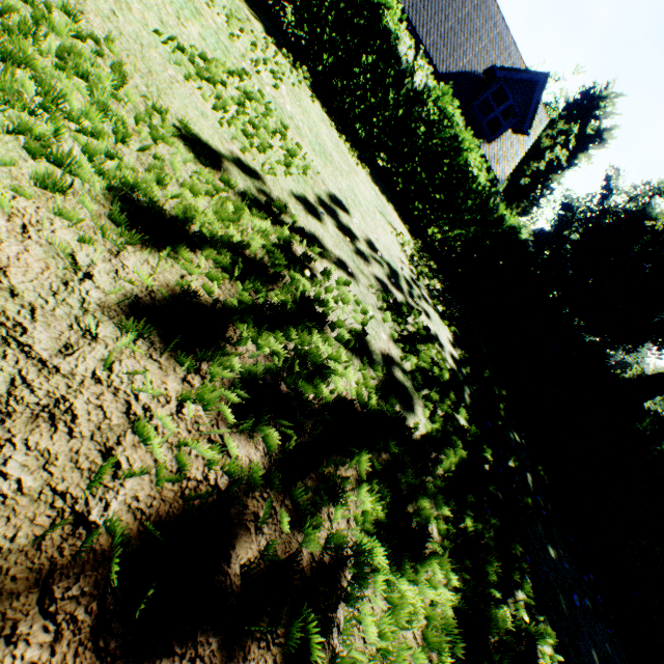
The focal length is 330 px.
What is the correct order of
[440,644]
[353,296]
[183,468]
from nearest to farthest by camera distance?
[183,468]
[440,644]
[353,296]

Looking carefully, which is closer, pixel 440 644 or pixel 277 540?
pixel 277 540

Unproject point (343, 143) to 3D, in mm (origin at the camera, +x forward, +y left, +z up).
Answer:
(7051, -253, 3999)

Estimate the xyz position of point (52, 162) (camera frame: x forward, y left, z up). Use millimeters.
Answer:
(1455, 1225, 743)

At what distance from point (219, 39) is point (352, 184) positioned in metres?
2.59

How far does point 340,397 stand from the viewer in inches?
82.8

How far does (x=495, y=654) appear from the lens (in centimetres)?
200

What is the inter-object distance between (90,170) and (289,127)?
3715mm

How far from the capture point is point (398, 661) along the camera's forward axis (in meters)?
1.46

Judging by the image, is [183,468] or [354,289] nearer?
[183,468]

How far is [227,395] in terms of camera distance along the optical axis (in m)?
1.49

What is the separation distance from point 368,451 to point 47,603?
158 cm

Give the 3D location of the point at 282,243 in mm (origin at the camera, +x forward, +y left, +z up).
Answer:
(2729, 405, 729)

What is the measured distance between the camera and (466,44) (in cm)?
1622

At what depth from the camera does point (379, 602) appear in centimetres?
153

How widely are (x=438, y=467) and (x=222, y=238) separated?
7.46 ft

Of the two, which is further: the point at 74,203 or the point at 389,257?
the point at 389,257

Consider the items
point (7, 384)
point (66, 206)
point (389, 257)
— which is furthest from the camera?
point (389, 257)

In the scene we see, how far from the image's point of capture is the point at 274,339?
6.52 feet

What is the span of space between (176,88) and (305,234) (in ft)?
5.17

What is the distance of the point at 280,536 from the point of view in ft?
4.56

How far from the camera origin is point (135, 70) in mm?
2416

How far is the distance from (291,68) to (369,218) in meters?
3.32
